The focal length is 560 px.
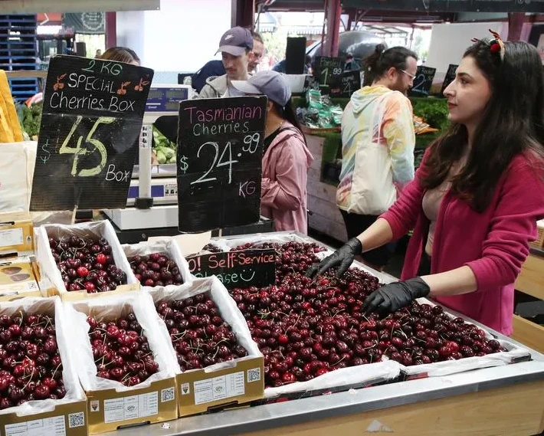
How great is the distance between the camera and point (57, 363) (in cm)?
153

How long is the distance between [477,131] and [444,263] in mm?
583

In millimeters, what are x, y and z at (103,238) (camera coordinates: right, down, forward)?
(-689, 84, 2289)

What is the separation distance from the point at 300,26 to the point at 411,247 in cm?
2331

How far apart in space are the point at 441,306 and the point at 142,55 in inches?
397

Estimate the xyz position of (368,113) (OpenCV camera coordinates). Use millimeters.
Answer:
(688, -745, 4016)

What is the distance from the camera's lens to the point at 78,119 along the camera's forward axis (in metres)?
2.16

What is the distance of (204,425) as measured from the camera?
149 cm

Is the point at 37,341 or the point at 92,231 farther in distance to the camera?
the point at 92,231

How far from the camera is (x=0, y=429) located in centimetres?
130

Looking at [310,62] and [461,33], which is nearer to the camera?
[461,33]

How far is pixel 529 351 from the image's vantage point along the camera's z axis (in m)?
2.01

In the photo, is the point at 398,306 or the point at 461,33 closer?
the point at 398,306

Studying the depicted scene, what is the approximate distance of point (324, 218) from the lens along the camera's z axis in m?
6.54

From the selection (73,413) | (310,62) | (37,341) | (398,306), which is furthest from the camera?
(310,62)

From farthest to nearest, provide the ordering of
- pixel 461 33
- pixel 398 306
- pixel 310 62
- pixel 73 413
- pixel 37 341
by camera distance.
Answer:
pixel 310 62 → pixel 461 33 → pixel 398 306 → pixel 37 341 → pixel 73 413

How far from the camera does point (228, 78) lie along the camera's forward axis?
5094 mm

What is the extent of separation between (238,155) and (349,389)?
3.58ft

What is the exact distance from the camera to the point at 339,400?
1658 mm

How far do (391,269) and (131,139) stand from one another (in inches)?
165

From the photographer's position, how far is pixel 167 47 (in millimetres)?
11086

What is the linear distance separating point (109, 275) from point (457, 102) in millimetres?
1526

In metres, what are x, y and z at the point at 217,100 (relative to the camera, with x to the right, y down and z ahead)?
(-0.21, -0.46, 2.22)
